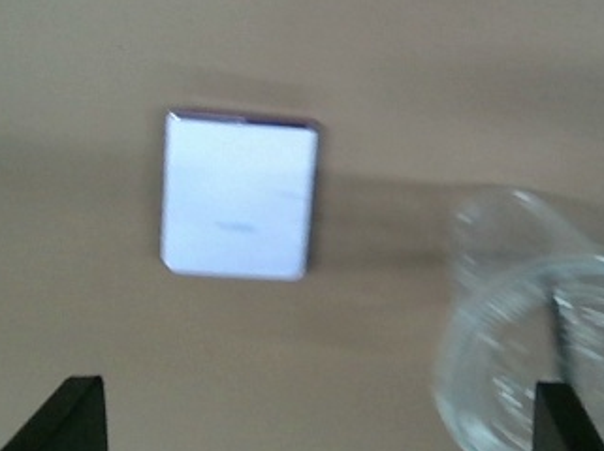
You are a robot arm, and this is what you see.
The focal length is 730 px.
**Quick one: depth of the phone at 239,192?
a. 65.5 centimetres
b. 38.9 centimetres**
b

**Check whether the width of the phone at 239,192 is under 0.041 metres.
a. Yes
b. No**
b

